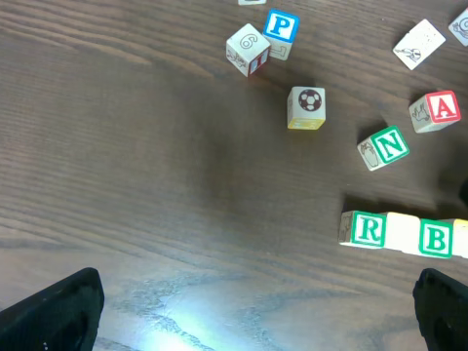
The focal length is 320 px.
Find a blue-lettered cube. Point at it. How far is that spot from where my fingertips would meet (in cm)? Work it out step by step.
Where the fingertips would meet: pixel (252, 288), depth ≈ 9.5 cm
Blue-lettered cube: pixel (283, 22), depth ≈ 29.6 cm
Forward = object depth − fingertip depth = 29.6 − 9.5 = 20.1 cm
Right of the fingertips ≈ 2.7 cm
Down from the fingertips ≈ -17.7 cm
Distance = √(forward² + right² + down²) = √(20.1² + 2.7² + (-17.7)²) = 26.9 cm
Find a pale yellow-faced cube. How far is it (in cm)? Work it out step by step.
Location: (306, 97)
Edge pixels: (307, 87), (307, 129)
Size in the image = 129 − 87 = 42 px
Physical size ≈ 3.8 cm
Depth = focal length × physical size / size in the image = 320 × 3.8 / 42 = 29.0 cm
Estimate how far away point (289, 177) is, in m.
0.300
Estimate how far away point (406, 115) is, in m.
0.322
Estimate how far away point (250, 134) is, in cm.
30.4
